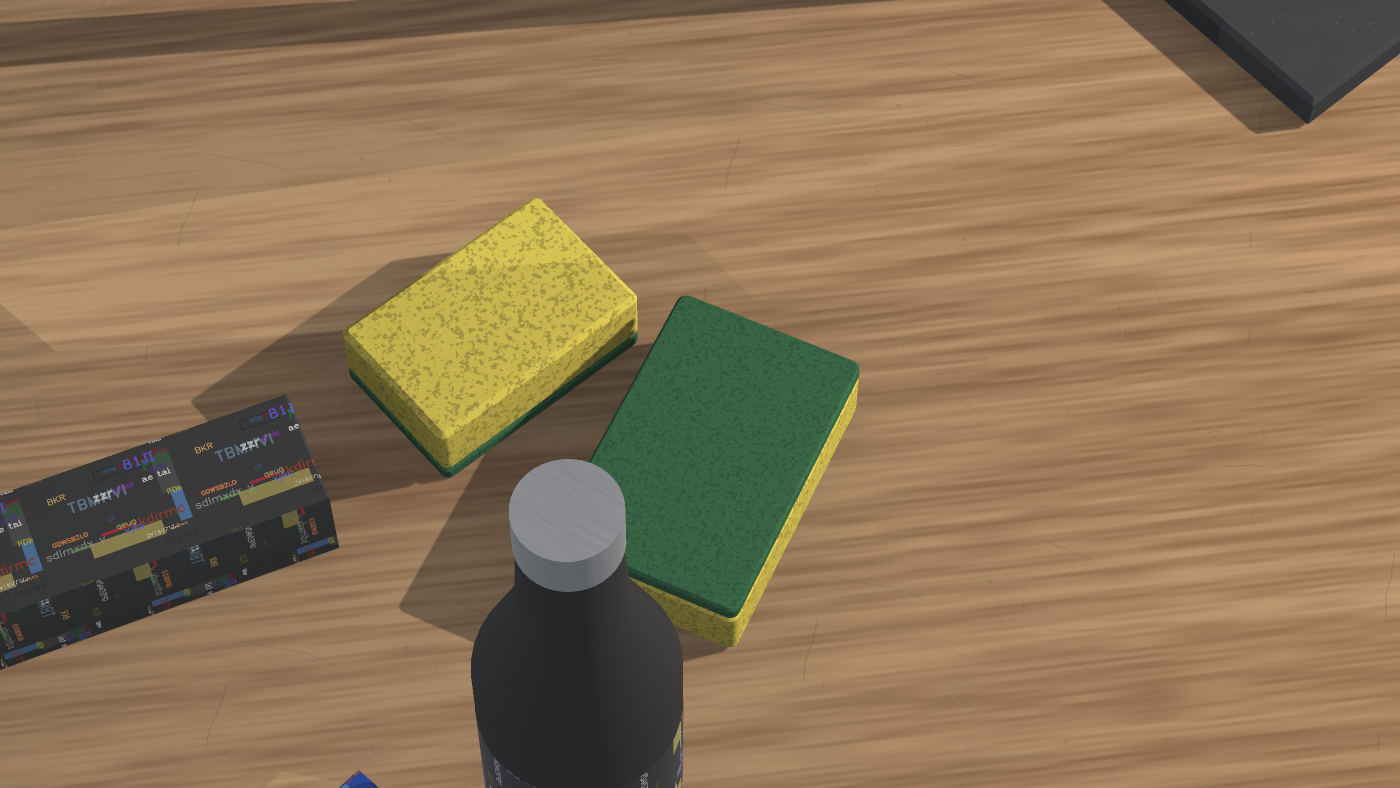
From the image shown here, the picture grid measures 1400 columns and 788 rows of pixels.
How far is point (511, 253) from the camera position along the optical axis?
3.601 ft

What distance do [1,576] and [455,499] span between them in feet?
0.506

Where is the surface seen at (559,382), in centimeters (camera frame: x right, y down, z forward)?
(-4.8, -0.4, 109.3)

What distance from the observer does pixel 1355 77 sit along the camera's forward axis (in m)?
1.161

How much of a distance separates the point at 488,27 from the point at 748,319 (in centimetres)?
17.4

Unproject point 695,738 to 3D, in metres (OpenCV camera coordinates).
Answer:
(-0.001, 0.112, 1.039)

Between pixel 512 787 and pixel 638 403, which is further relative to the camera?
pixel 638 403

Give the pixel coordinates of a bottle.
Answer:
[576, 649]

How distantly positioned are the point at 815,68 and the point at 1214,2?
14.8cm

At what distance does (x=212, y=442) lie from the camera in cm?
105.2

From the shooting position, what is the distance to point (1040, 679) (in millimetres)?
1051

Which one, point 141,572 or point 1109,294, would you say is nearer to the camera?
point 141,572

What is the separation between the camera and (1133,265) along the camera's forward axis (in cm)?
113.2

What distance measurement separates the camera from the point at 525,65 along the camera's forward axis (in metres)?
1.174

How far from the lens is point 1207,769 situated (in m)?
1.035

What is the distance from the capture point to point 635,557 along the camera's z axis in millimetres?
1040

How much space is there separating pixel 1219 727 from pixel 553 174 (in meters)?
0.310

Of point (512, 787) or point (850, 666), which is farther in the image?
point (850, 666)
